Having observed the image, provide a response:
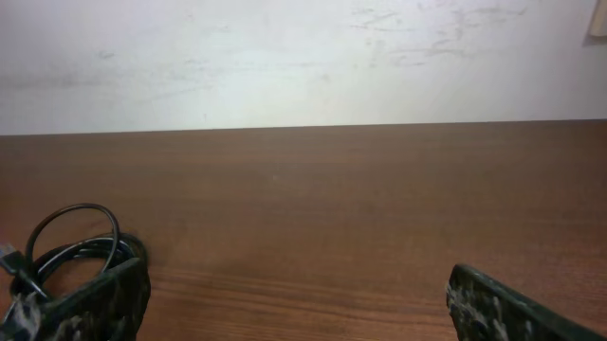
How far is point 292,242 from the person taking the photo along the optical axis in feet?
1.148

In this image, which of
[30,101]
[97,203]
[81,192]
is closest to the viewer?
[97,203]

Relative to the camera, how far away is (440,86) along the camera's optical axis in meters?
0.552

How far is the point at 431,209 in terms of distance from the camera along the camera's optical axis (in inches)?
14.69

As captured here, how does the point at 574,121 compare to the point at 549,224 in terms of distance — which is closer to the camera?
the point at 549,224

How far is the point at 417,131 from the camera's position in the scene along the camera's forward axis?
1.851 ft

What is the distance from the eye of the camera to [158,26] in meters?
0.585

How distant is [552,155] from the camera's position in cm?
45.0

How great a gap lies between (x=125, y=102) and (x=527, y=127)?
805 mm

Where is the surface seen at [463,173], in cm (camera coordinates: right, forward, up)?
(22.8, 43.2, -0.7)

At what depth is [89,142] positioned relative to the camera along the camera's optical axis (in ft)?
2.258

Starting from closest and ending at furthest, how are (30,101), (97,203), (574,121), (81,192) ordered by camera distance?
(97,203) → (81,192) → (574,121) → (30,101)

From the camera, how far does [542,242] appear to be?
313 millimetres

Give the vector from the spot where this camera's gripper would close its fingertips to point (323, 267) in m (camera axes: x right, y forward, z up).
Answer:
(0.023, 0.219, -0.066)

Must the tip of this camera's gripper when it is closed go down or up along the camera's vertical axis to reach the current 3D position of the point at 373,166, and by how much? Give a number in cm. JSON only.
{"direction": "up", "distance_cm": 3.9}

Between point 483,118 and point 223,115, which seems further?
point 223,115

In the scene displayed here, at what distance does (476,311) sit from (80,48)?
80.7cm

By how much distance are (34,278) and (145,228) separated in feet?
0.430

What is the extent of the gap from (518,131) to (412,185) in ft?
0.847

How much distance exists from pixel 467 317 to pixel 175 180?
0.484 metres

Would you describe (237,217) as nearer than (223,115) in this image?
Yes

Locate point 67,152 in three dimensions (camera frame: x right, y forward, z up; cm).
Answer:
(-49.5, 64.7, 3.4)

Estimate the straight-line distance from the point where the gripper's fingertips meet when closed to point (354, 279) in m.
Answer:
0.221

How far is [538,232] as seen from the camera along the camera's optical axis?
0.324 meters

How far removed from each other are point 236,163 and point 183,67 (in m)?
0.248

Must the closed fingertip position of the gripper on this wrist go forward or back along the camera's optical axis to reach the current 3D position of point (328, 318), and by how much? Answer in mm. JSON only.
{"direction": "forward", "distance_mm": 170}

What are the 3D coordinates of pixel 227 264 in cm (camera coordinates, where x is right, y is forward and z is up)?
(-7.9, 33.0, -10.3)
